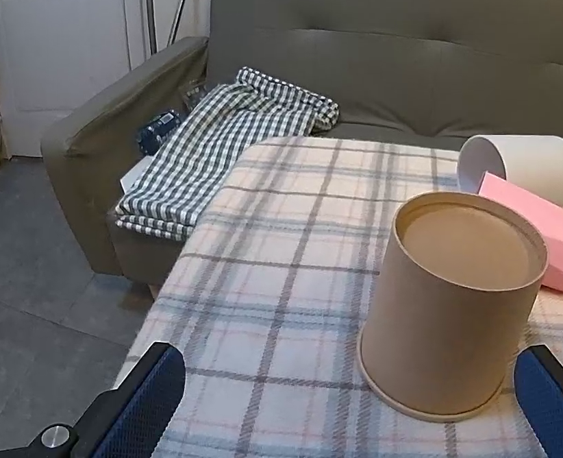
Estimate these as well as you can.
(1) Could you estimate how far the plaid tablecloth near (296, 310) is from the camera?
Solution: 25.4 cm
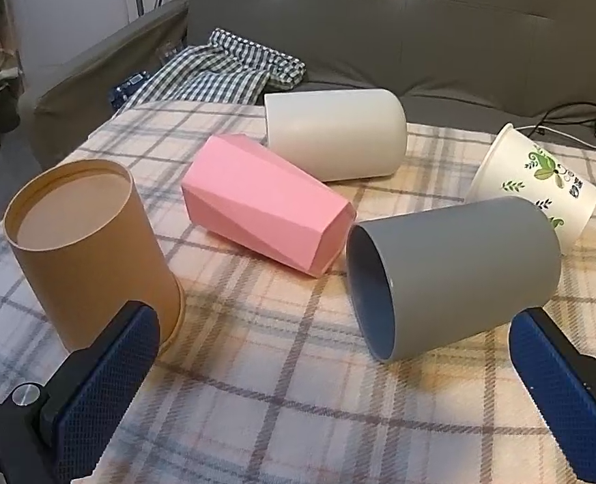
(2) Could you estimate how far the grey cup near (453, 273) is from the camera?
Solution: 17.6 cm
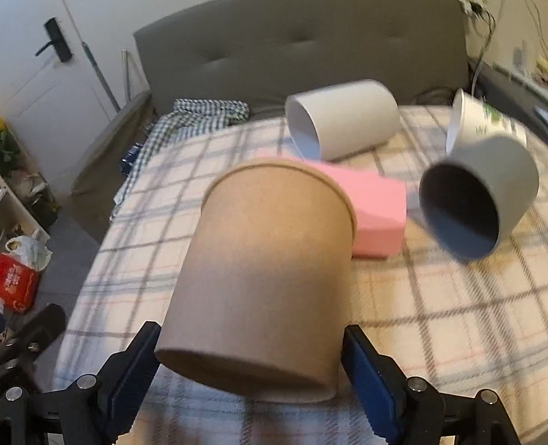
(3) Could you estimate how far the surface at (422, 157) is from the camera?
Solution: 25.7 cm
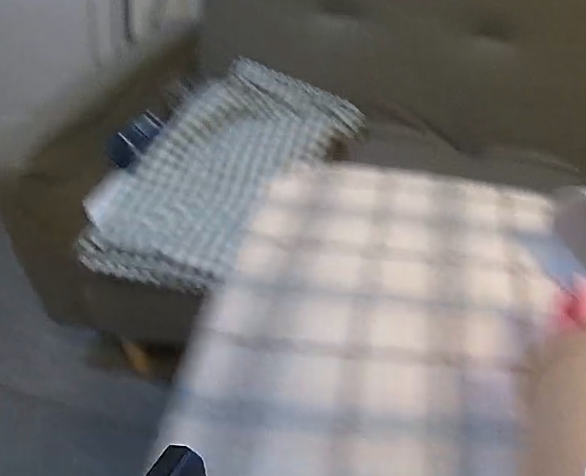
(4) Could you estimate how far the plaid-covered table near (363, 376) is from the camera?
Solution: 25.6 cm
